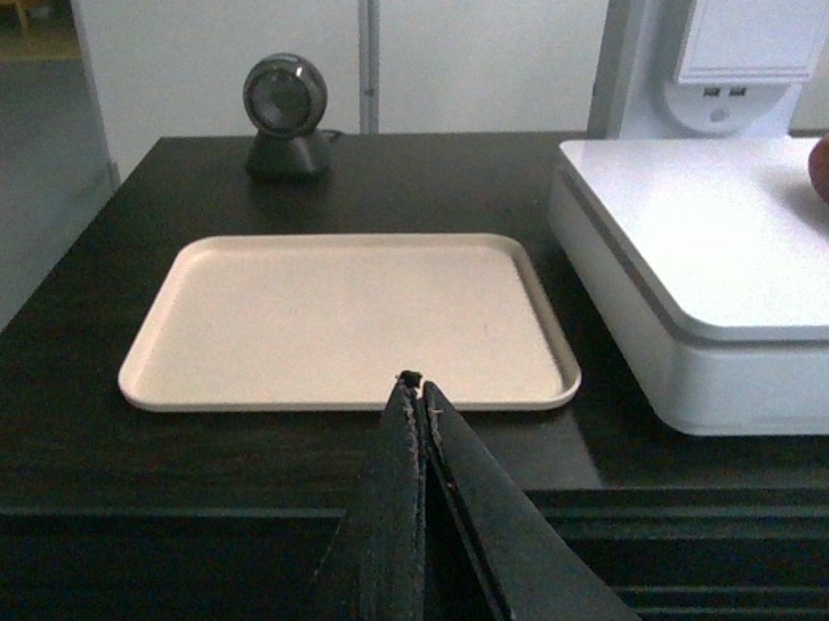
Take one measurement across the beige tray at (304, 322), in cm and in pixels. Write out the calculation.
Physical size ~ 30.2 cm
Edge pixels: (144, 323), (556, 321)
Size in pixels = sqrt((556 - 144)**2 + (323 - 321)**2) = 412 px
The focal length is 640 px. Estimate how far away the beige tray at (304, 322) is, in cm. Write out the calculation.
Distance from the camera = focal length * physical size / size in pixels = 640 * 30.2 / 412 = 46.9 cm
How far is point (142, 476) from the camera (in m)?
0.365
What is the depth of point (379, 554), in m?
0.068
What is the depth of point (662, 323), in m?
0.355
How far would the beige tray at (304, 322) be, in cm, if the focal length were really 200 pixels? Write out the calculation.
Distance from the camera = focal length * physical size / size in pixels = 200 * 30.2 / 412 = 14.7 cm
